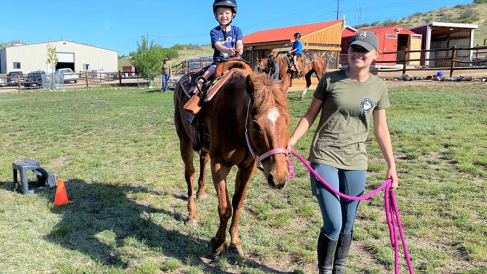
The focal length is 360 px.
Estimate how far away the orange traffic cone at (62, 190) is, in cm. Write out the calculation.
Edges: (58, 178), (65, 204)
Real span ≈ 37.2 cm
Apparent span = sqrt((65 - 58)^2 + (204 - 178)^2) = 27 px
Depth = focal length * real span / apparent span = 360 * 37.2 / 27 = 496.0 cm
